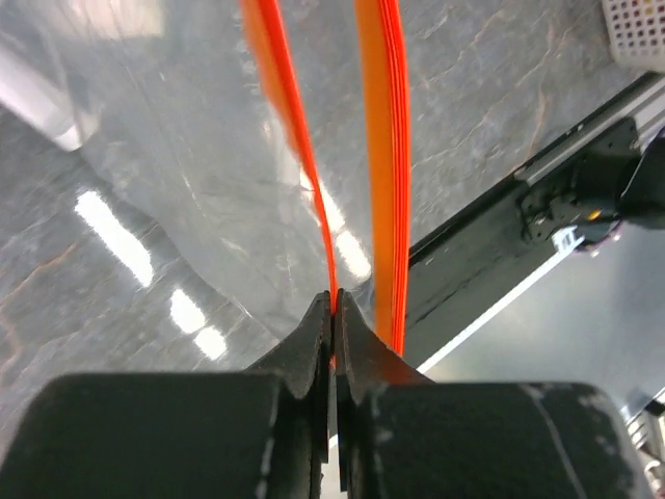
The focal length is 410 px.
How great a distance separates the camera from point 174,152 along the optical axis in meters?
0.329

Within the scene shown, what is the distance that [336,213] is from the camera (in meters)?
0.395

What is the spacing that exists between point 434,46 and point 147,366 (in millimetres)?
402

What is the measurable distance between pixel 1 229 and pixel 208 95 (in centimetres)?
18.4

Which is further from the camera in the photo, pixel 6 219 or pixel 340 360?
pixel 6 219

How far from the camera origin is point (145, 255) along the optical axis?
0.340 meters

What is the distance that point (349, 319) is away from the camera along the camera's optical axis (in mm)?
118

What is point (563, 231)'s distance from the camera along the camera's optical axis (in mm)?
517

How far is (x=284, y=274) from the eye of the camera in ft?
1.282

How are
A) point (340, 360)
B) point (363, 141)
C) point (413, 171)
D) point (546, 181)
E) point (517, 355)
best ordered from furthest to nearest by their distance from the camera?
1. point (517, 355)
2. point (546, 181)
3. point (413, 171)
4. point (363, 141)
5. point (340, 360)

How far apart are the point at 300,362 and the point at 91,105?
30.7 cm

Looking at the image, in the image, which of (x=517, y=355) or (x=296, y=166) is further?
(x=517, y=355)

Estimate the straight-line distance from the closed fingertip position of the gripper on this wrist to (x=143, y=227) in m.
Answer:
0.247

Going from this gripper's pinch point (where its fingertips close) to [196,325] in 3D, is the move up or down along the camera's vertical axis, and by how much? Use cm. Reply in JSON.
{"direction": "down", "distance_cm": 5.0}

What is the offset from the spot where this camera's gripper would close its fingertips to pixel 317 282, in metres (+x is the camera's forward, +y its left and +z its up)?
(0.256, 0.019, -0.012)

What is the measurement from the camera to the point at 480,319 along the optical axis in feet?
1.639

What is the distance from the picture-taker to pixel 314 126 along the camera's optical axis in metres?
0.367

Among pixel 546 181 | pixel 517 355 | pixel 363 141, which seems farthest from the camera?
pixel 517 355

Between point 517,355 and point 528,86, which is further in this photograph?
point 517,355

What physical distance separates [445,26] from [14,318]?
17.86 inches

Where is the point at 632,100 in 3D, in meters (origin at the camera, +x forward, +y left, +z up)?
(0.508, -0.370, 0.190)

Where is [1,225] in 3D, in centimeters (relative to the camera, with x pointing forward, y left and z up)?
(29.8, 24.9, 1.9)

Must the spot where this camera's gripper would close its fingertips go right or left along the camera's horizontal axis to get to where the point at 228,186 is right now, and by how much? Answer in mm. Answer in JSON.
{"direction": "left", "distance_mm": 94}

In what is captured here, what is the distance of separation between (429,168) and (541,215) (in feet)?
0.547

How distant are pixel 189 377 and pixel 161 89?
13.23 inches

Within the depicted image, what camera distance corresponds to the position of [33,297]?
317mm

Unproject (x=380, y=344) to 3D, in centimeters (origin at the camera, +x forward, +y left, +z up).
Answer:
(9.8, -1.0, -2.3)
